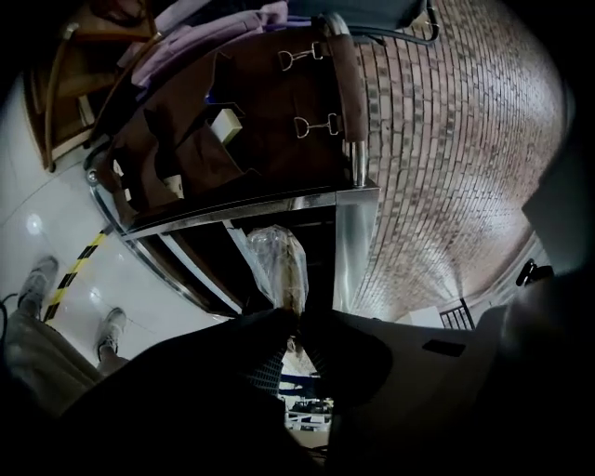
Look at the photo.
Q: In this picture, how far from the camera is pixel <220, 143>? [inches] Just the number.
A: 5.9
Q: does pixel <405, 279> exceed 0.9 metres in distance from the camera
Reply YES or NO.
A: YES
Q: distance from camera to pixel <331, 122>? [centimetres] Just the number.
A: 15.8
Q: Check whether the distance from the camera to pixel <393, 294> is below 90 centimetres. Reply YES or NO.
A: NO
